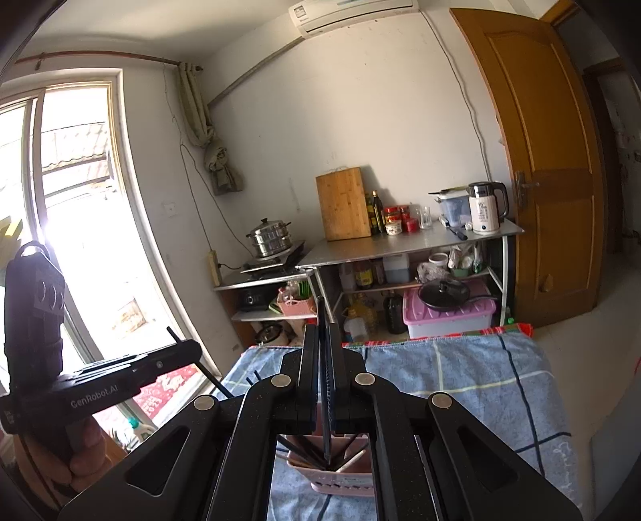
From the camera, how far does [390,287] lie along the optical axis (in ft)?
5.011

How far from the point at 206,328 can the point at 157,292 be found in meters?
0.406

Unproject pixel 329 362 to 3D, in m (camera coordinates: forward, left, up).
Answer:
(0.090, -0.004, -0.036)

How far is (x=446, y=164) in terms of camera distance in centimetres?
127.7

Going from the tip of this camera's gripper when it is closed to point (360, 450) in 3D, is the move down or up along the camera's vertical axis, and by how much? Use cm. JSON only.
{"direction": "down", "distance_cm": 19.4}

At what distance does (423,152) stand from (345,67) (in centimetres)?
76.5

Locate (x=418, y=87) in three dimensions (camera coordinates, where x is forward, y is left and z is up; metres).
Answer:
(1.124, -0.616, 1.121)

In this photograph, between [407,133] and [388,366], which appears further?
[407,133]

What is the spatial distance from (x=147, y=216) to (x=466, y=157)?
194.0 centimetres

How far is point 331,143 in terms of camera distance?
1.455 m

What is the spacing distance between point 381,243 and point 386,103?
0.894m

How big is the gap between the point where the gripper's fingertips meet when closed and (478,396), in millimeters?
407

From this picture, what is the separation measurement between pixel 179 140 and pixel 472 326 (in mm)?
2145

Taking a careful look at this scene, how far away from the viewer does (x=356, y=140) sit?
4.590 ft

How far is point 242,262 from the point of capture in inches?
72.50

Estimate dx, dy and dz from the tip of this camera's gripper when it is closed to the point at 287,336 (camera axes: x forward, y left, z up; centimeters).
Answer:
(163.7, 23.1, -45.7)

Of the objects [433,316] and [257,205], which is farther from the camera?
[257,205]

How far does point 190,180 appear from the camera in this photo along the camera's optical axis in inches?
56.26

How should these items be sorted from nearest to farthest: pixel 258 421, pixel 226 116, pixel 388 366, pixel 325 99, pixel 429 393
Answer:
pixel 258 421, pixel 429 393, pixel 388 366, pixel 325 99, pixel 226 116

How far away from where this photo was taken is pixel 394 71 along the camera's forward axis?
1126mm

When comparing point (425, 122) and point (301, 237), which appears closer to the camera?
point (425, 122)

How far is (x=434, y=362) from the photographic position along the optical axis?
0.461 meters

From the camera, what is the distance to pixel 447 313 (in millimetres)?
1173

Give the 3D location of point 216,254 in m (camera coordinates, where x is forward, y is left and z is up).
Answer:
(1.612, 0.713, 0.103)

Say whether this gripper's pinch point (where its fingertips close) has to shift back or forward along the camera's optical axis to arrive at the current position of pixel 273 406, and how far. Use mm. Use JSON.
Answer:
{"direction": "back", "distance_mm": 62}

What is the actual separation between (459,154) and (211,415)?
1644 mm

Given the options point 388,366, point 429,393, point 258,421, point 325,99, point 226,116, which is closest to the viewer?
point 258,421
